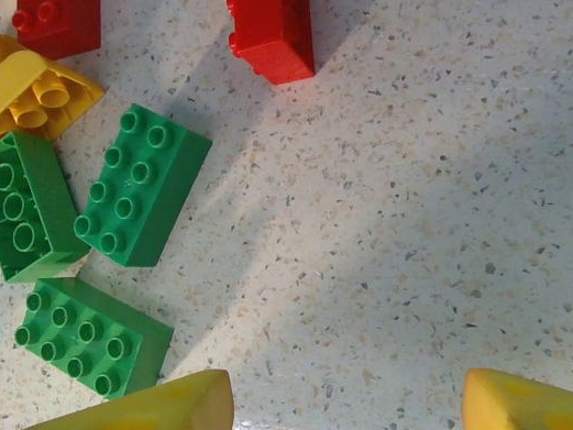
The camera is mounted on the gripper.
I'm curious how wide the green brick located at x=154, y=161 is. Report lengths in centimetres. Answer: 3.6
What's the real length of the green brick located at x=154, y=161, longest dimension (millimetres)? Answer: 60
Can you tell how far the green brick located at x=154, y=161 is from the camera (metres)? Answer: 0.177
